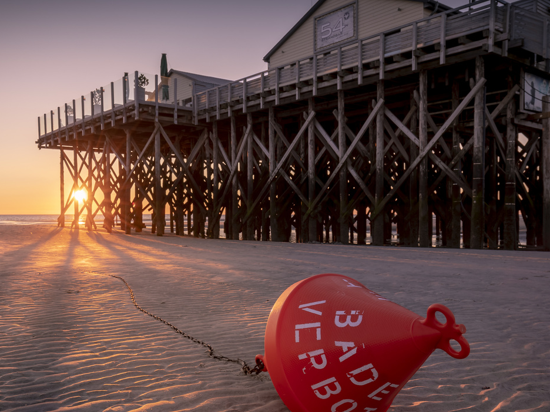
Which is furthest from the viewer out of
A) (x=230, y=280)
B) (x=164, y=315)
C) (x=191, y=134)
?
(x=191, y=134)

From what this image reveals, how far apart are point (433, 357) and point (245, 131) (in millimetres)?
16244

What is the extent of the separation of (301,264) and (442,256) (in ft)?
12.4

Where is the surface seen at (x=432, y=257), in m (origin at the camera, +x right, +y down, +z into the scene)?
(3.72, 1.26, 11.23)

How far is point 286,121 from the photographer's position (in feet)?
67.6

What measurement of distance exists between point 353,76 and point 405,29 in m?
2.06

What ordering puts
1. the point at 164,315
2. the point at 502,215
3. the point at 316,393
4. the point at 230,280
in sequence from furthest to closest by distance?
the point at 502,215 > the point at 230,280 > the point at 164,315 > the point at 316,393

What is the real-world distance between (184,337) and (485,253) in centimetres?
972

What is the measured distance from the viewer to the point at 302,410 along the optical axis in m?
2.47

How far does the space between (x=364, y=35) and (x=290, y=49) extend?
4299 millimetres

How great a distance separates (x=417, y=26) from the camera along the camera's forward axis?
47.0 feet

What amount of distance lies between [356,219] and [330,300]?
1747cm

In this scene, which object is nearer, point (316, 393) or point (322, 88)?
point (316, 393)

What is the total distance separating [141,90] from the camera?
2058 cm

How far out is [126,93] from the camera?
21.2m

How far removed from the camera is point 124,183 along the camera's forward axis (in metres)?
22.9

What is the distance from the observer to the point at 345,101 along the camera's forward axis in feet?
56.6

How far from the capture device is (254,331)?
4.72 meters

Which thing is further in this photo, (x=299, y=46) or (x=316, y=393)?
(x=299, y=46)

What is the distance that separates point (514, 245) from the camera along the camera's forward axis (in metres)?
13.5

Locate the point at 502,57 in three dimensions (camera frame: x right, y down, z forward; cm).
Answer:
(610, -398, 1327)

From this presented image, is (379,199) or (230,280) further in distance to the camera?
(379,199)

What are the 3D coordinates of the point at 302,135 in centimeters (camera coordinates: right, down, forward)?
(104, -276, 1878)
